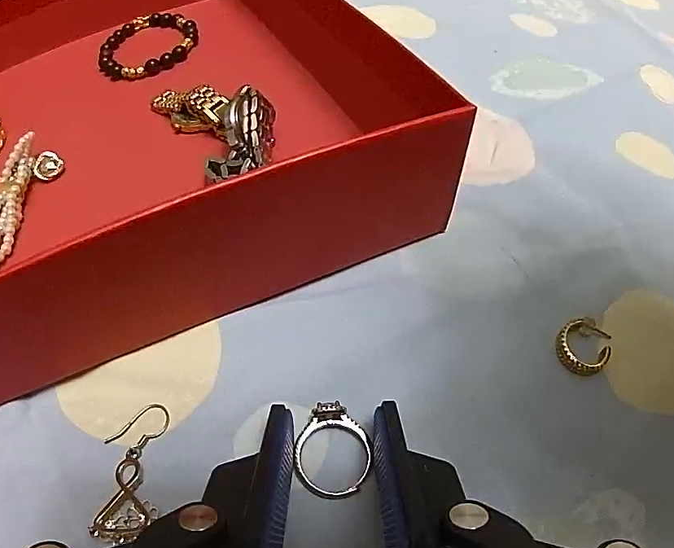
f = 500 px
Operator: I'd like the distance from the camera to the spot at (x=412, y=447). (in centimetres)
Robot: 12.3 cm
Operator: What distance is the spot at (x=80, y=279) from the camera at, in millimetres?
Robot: 107 mm
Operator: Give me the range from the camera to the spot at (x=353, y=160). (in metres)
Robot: 0.120 m
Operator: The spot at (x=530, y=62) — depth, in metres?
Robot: 0.240 m
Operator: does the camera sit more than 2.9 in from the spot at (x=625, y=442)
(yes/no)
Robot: yes
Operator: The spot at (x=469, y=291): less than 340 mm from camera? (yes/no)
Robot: yes
